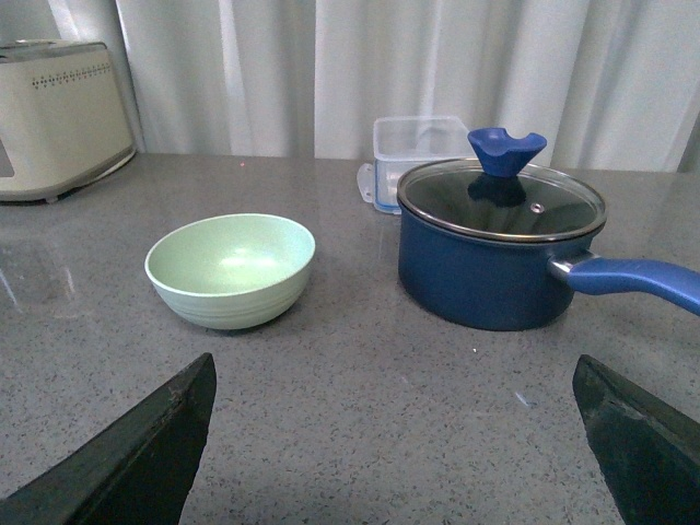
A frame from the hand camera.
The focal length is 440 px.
How far is it from the fingertips to the green bowl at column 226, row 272? Round it. -> 13 inches away.
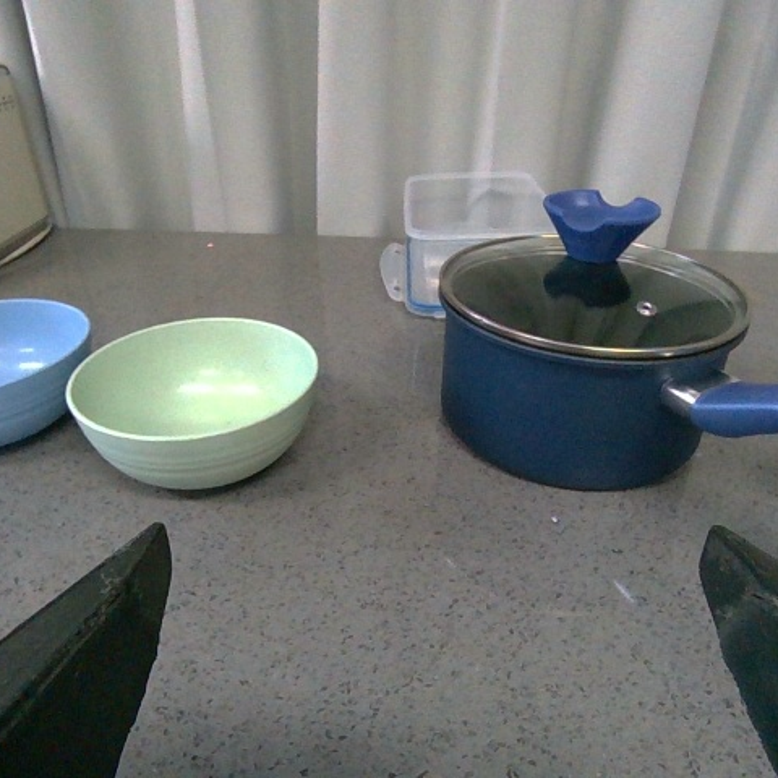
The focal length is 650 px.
How far is it from the fingertips to the long handle at column 735, row 409? Round it. -> 9 inches away.
